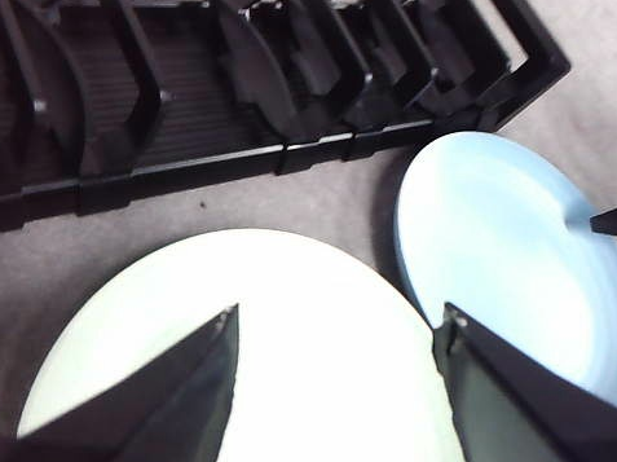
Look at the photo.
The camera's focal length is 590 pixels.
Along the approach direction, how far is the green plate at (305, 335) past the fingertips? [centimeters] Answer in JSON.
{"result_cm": 14.3}
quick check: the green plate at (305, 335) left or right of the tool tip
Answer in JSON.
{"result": "left"}
